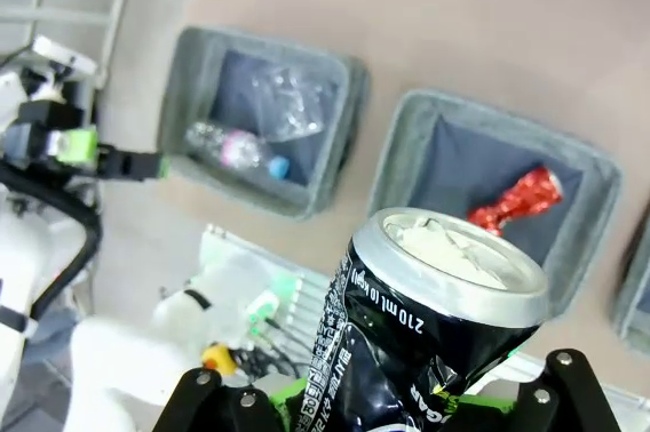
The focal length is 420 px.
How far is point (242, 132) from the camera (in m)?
0.595
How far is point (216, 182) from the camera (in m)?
0.591
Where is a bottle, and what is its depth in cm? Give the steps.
Position in the image: (240, 151)
Edge pixels: (228, 168), (246, 132)
Span in the image = sqrt((246 - 228)^2 + (168 - 132)^2) = 40 px
Actual span ≈ 5.9 cm
Distance from the camera = focal length * actual span / span in the image = 420 * 5.9 / 40 = 62.0 cm
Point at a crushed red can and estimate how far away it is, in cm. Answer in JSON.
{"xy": [534, 193], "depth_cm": 48.2}
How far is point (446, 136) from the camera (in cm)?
53.4
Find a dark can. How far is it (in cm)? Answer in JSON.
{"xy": [413, 328], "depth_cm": 8.8}
